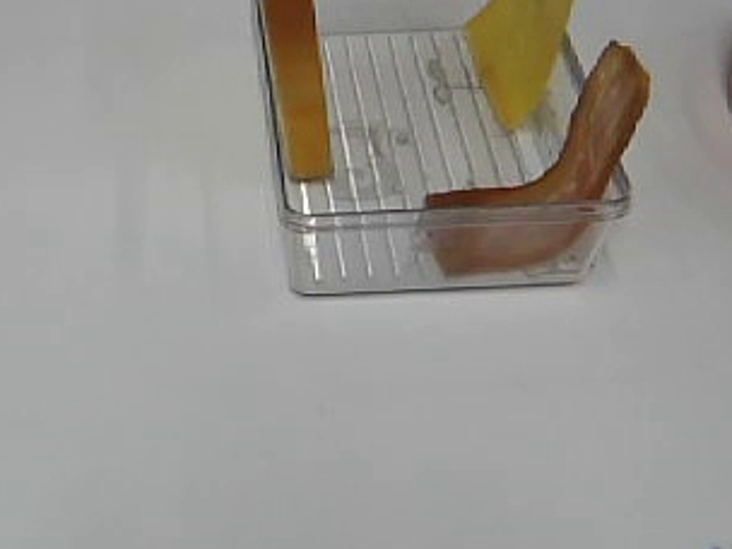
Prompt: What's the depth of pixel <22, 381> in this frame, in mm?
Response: Somewhere near 440mm.

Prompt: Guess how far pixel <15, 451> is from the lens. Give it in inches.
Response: Close to 16.4in.

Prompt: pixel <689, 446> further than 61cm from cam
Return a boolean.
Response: false

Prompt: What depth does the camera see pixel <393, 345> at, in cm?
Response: Approximately 47.0cm.

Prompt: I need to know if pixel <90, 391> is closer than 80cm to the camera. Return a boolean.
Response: true

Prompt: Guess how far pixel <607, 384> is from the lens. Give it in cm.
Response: Pixel <607, 384> sits about 46.7cm away.

